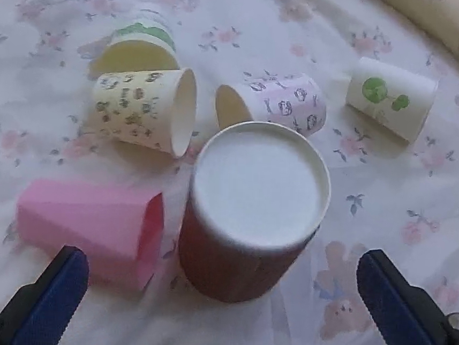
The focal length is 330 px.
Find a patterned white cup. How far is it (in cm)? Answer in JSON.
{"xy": [292, 103], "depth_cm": 23.8}
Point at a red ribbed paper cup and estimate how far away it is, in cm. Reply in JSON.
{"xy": [260, 185], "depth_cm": 13.4}
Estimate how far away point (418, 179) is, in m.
0.28
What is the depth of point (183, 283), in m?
0.22
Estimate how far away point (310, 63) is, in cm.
33.8
